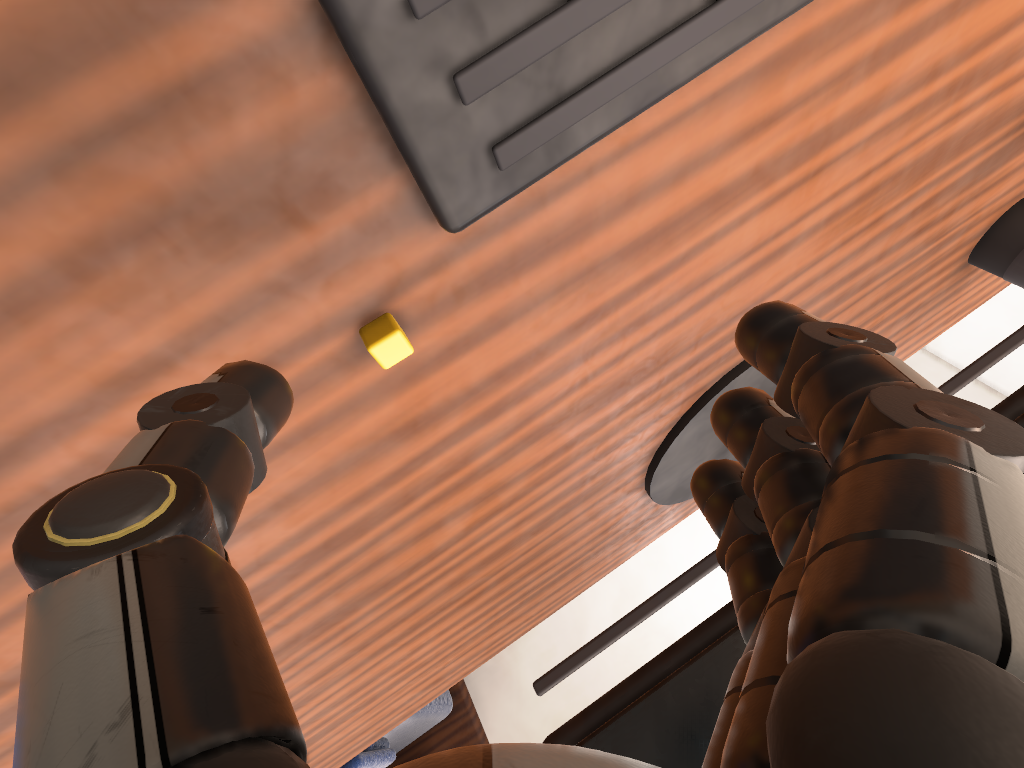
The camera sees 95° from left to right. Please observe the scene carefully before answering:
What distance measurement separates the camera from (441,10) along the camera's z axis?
0.595 feet

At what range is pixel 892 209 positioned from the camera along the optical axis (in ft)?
1.65

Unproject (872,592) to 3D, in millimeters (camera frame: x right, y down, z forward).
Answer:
(38, 22, 49)

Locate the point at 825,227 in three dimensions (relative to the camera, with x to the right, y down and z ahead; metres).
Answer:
(0.307, -0.153, 0.460)

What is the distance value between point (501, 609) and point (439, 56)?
72.7 cm

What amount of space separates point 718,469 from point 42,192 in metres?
0.27

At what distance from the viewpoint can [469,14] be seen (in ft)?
0.61

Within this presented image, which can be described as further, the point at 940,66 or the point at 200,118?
the point at 940,66

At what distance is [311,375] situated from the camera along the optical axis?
28.2 centimetres

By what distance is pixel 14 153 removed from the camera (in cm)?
16.4

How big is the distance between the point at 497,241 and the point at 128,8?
17.9 centimetres

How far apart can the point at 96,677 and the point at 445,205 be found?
216 mm

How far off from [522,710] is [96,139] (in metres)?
3.06

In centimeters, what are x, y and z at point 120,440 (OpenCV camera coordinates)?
(-20.9, 3.0, 25.1)

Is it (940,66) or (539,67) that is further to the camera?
(940,66)

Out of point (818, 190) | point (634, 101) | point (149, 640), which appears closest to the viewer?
point (149, 640)

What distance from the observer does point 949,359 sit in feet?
9.28

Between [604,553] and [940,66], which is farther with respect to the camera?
[604,553]

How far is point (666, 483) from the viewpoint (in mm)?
682

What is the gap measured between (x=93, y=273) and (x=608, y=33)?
0.25 m

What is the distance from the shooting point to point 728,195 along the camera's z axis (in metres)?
0.36

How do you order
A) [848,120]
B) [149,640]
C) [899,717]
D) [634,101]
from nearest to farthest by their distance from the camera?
[899,717]
[149,640]
[634,101]
[848,120]

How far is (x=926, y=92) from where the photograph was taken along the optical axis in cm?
39.7
